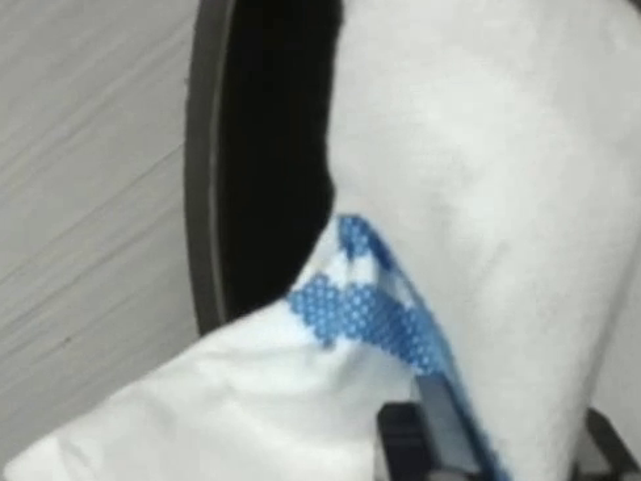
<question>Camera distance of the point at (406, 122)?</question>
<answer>~6.2 inches</answer>
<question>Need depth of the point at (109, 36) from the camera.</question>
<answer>~9.4 inches</answer>
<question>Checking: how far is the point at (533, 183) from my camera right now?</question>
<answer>~5.9 inches</answer>
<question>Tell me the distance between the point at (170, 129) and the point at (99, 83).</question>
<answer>~0.8 inches</answer>
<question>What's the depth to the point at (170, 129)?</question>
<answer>~9.5 inches</answer>
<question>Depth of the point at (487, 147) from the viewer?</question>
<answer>~6.0 inches</answer>
